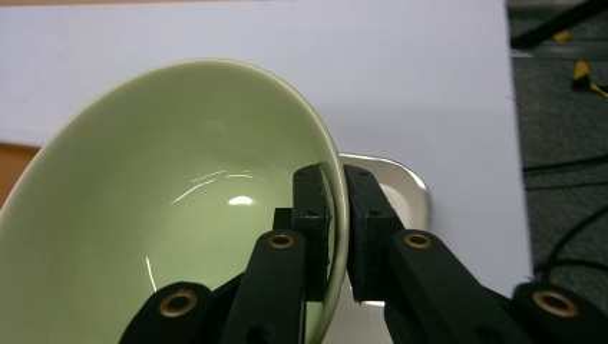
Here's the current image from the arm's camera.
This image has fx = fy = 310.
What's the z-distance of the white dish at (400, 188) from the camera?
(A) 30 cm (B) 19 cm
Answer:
B
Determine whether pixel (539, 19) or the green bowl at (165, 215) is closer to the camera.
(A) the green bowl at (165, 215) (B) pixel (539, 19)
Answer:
A
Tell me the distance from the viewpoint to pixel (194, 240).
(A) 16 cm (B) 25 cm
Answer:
A
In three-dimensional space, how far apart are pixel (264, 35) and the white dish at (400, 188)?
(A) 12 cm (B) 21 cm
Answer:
B
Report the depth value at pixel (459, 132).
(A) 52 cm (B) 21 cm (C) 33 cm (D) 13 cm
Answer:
B
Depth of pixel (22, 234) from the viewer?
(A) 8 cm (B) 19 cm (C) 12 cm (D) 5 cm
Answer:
C
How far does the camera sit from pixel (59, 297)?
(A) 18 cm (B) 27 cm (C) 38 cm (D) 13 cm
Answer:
D
